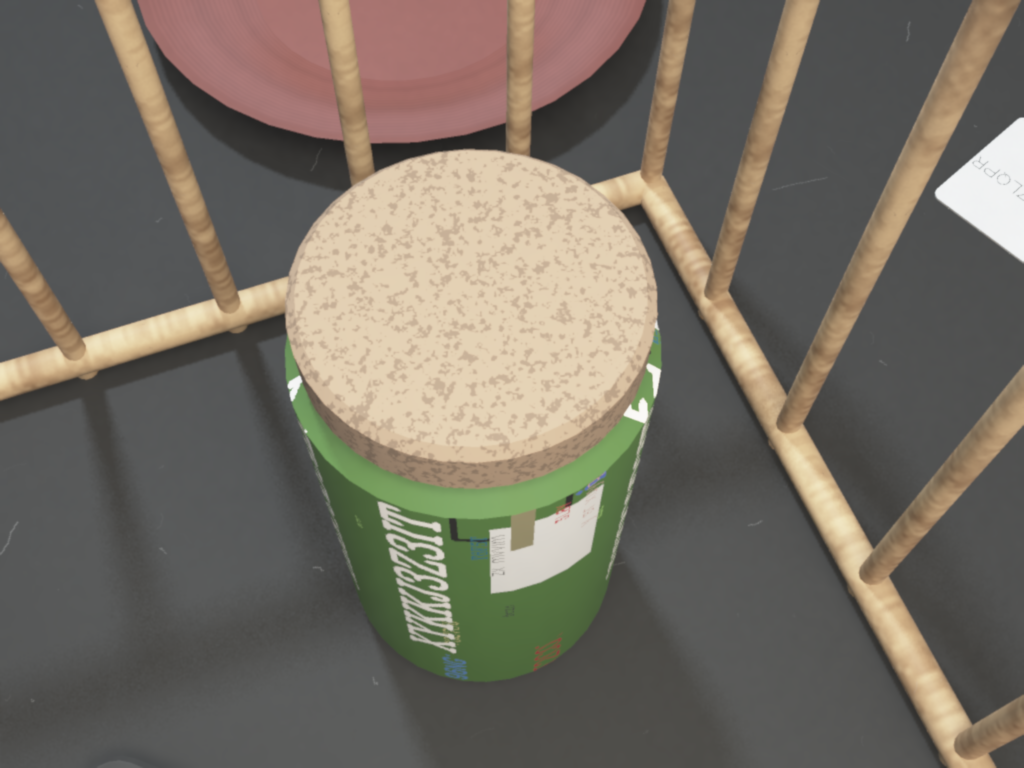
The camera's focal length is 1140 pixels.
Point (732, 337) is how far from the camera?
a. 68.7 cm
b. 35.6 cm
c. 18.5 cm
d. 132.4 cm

b

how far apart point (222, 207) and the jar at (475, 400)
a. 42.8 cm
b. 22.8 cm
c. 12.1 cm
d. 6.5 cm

b

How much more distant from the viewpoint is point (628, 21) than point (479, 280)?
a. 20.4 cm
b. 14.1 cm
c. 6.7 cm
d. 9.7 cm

a

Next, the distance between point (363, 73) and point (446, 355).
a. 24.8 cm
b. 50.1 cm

a

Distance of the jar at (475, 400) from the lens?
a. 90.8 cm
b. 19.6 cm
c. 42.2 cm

b

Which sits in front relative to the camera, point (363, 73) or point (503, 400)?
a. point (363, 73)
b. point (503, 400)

b

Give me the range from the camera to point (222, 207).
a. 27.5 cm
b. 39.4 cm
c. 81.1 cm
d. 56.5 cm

b

